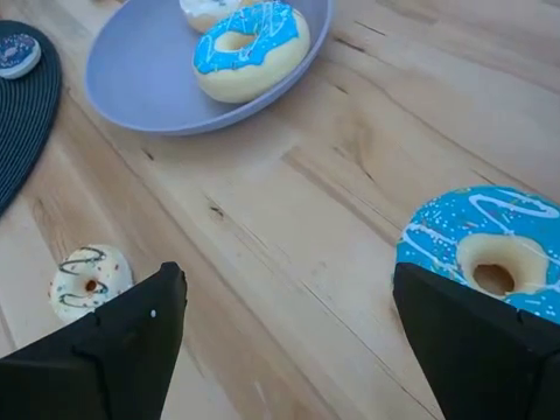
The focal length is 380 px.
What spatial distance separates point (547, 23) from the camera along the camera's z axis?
0.250 metres

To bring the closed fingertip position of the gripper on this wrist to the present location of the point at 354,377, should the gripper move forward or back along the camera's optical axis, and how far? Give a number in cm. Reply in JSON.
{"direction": "forward", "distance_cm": 6.3}

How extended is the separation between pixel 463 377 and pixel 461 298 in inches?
0.63

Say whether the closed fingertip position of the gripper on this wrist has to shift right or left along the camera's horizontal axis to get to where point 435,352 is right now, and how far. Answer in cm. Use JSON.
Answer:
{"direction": "right", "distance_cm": 3.2}

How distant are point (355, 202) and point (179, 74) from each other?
178 millimetres

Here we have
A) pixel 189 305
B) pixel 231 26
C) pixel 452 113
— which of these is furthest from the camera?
pixel 231 26

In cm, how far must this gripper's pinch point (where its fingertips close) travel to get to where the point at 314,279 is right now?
9.2

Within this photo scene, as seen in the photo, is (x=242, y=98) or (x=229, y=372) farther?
(x=242, y=98)

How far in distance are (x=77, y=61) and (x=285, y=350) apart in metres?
0.327

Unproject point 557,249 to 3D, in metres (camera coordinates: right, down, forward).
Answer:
(0.109, 0.015, 0.155)

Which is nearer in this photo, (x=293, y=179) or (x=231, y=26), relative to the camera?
(x=293, y=179)

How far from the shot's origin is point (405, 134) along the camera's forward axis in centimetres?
23.1

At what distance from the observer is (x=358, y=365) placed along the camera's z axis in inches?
6.87

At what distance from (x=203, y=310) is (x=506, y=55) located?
0.785 ft

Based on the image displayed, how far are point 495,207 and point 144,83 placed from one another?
25.9cm

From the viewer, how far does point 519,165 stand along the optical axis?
20.7 centimetres

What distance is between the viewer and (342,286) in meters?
0.194

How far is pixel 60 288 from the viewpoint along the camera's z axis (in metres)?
0.206

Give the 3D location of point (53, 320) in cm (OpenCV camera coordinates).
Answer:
(-13.6, 6.6, 21.7)

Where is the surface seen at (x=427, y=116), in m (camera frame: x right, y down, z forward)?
(0.088, -0.056, 0.235)

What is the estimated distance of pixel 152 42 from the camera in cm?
32.1

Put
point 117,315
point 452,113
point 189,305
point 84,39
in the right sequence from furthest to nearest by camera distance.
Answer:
point 84,39, point 452,113, point 189,305, point 117,315

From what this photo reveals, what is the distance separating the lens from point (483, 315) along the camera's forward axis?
0.246 ft

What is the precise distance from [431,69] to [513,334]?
22.2 cm

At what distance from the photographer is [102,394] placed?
2.29 inches

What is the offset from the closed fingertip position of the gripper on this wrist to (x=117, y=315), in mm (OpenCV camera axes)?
(-35, 1, -38)

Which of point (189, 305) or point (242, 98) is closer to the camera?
point (189, 305)
